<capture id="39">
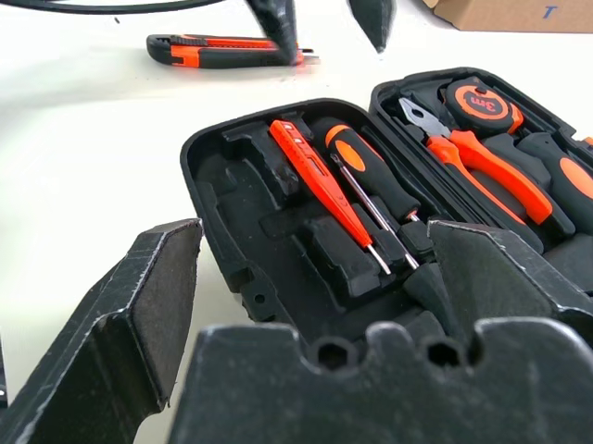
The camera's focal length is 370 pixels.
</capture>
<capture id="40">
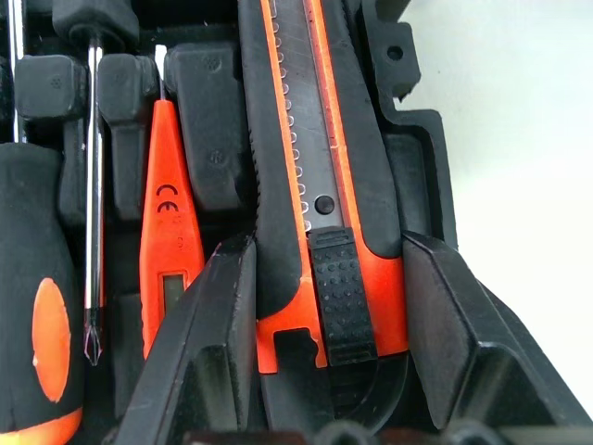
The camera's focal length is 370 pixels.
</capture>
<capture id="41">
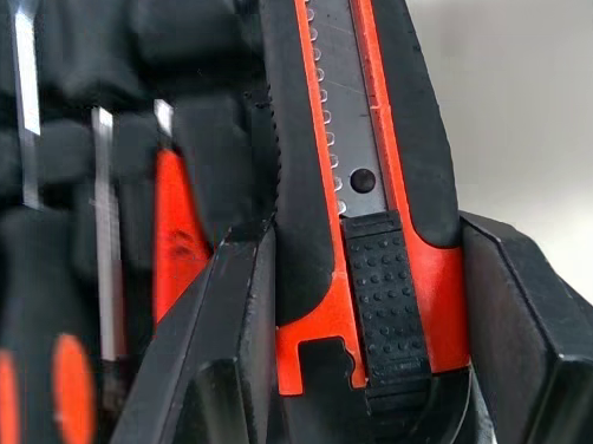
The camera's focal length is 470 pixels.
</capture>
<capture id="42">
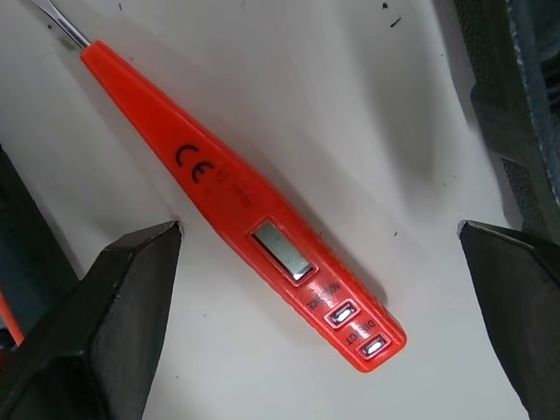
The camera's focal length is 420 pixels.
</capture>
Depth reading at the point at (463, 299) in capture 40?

2.7 inches.

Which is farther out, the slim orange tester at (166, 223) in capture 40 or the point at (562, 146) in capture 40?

The point at (562, 146) in capture 40.

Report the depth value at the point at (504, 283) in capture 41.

2.8 inches.

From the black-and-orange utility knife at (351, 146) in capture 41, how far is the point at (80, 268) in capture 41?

3.6 inches.

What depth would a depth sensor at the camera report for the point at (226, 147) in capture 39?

9.6 inches.

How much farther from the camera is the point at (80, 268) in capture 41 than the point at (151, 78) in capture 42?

2.0 inches.

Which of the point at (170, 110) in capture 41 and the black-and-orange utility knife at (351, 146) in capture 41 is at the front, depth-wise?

The black-and-orange utility knife at (351, 146) in capture 41.

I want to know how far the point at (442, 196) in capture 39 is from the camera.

8.9 inches.

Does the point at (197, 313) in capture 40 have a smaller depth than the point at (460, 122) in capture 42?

Yep.

